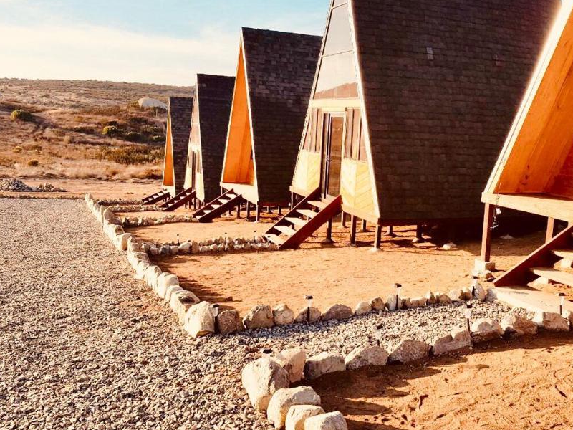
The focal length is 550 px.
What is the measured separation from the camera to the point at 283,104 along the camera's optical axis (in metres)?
18.5

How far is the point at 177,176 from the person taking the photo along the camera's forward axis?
28.1 m

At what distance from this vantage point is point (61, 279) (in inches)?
406

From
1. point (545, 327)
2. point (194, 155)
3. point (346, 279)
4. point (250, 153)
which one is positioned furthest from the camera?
point (194, 155)

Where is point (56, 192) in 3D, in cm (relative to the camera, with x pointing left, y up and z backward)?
(1291, 126, -3159)

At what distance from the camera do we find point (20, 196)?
28078 mm

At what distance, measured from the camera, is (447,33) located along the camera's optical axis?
13.0m

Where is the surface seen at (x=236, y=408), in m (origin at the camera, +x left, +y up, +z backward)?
(0.45, -1.73, -4.95)

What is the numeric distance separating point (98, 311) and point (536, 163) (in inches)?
289

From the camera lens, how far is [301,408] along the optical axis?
439 centimetres

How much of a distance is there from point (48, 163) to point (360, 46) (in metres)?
37.2

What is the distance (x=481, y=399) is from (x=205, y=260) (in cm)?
802

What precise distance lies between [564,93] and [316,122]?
7590 millimetres

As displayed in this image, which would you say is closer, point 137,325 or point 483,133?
point 137,325

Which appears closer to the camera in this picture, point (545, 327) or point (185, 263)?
point (545, 327)

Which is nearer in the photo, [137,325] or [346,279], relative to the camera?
[137,325]

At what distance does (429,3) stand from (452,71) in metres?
1.72

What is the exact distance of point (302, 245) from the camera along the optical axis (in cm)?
1369

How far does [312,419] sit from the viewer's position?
4175 millimetres

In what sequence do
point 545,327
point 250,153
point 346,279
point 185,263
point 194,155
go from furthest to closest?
point 194,155
point 250,153
point 185,263
point 346,279
point 545,327

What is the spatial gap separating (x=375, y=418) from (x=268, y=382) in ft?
3.25

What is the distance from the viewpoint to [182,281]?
9952 millimetres

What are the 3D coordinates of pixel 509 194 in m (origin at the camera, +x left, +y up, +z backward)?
(-3.72, 0.34, -9.11)
